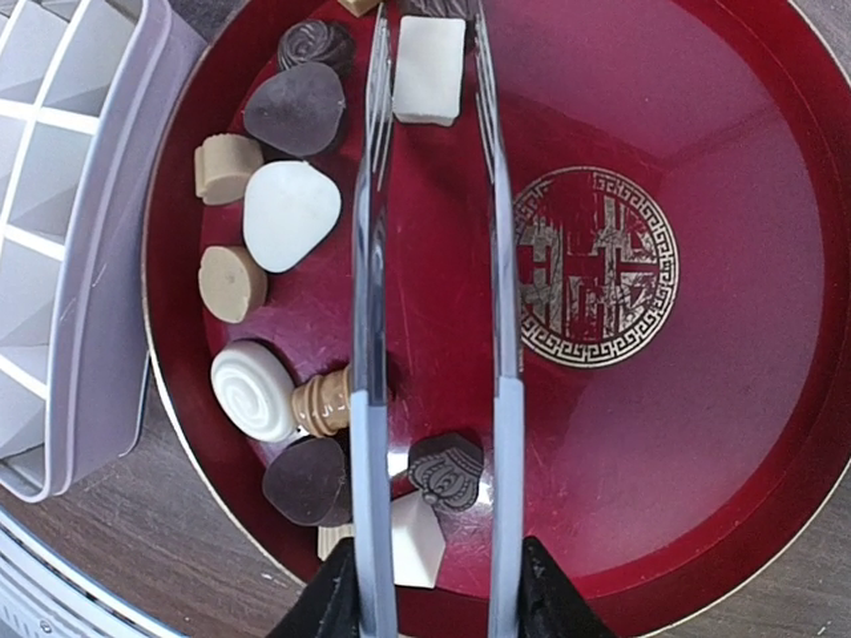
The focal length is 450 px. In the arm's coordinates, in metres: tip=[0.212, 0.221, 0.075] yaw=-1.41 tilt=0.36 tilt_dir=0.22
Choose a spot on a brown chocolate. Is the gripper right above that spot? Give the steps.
Brown chocolate: pixel (306, 481)
Spot straight below the gripper: (442, 474)
Offset right in the image ≈ -0.046 m
Offset up in the image ≈ -0.003 m
Image right, in the arm's axes = (cos(yaw), sin(yaw)) = (cos(-1.41), sin(-1.41)) = (0.160, -0.987)
Image up, in the arm's axes = (-sin(yaw), cos(yaw)) = (0.987, 0.160)
Move = offset right × image right + offset up × image up = -0.046 × (0.160, -0.987) + (-0.003) × (0.987, 0.160) = (-0.010, 0.045) m
New position = tip + move = (0.212, 0.221) + (-0.010, 0.045) = (0.202, 0.266) m
Length of the move = √((-0.010)² + 0.045²) = 0.046 m
Lined up (within 0.02 m)? 0.046 ≥ 0.02, so no
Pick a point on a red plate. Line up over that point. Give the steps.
Red plate: pixel (678, 132)
Spot straight below the gripper: (442, 474)
Offset right in the image ≈ 0.092 m
Offset up in the image ≈ 0.119 m
Image right, in the arm's axes = (cos(yaw), sin(yaw)) = (cos(-1.41), sin(-1.41)) = (0.160, -0.987)
Image up, in the arm's axes = (-sin(yaw), cos(yaw)) = (0.987, 0.160)
Move = offset right × image right + offset up × image up = 0.092 × (0.160, -0.987) + 0.119 × (0.987, 0.160) = (0.132, -0.072) m
New position = tip + move = (0.212, 0.221) + (0.132, -0.072) = (0.344, 0.149) m
Length of the move = √(0.132² + (-0.072)²) = 0.150 m
Already lined up (within 0.02 m)? 0.150 ≥ 0.02, so no
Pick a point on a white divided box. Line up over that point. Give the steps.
White divided box: pixel (89, 67)
Spot straight below the gripper: (442, 474)
Offset right in the image ≈ -0.122 m
Offset up in the image ≈ 0.145 m
Image right, in the arm's axes = (cos(yaw), sin(yaw)) = (cos(-1.41), sin(-1.41)) = (0.160, -0.987)
Image up, in the arm's axes = (-sin(yaw), cos(yaw)) = (0.987, 0.160)
Move = offset right × image right + offset up × image up = -0.122 × (0.160, -0.987) + 0.145 × (0.987, 0.160) = (0.124, 0.144) m
New position = tip + move = (0.212, 0.221) + (0.124, 0.144) = (0.336, 0.365) m
Length of the move = √(0.124² + 0.144²) = 0.190 m
Already lined up (within 0.02 m)? 0.190 ≥ 0.02, so no
